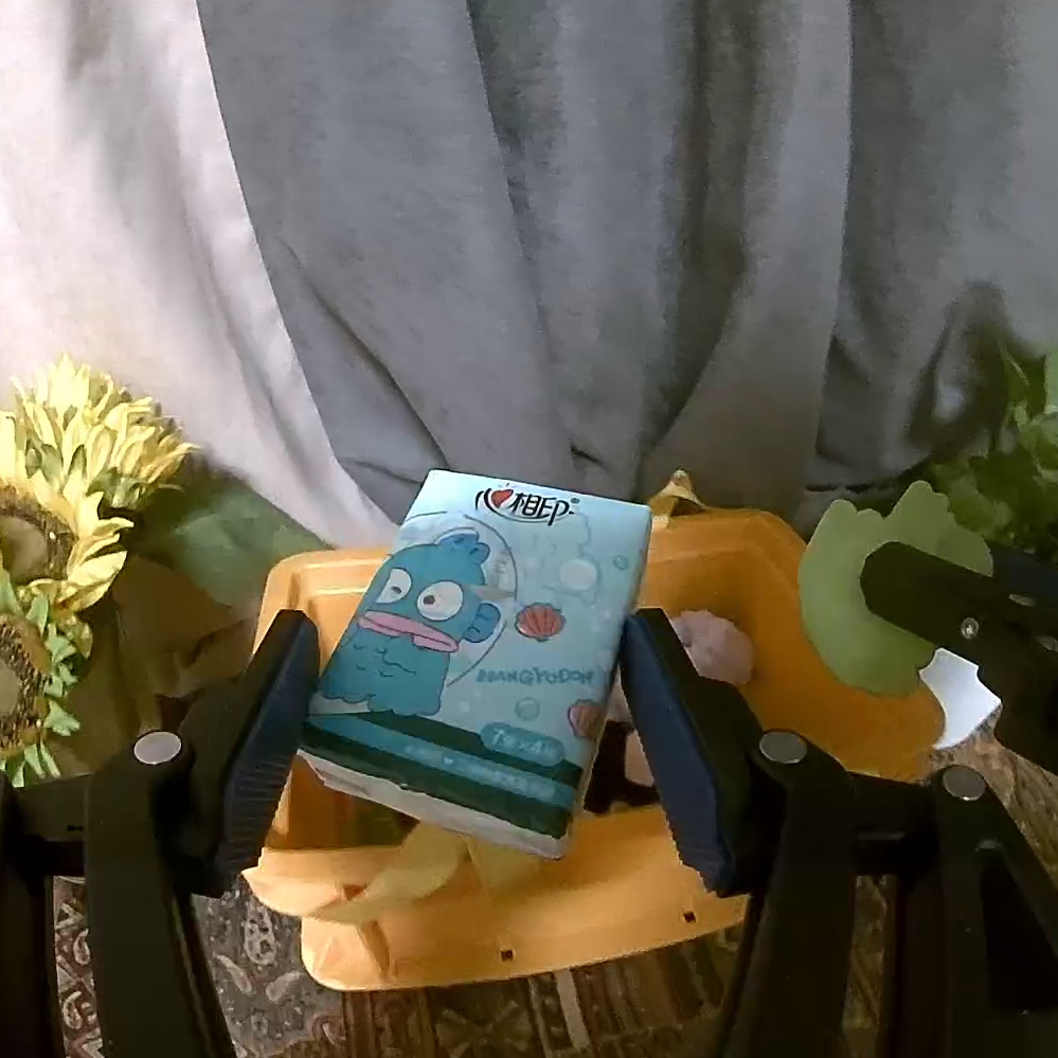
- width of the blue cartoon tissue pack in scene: 4.9 centimeters
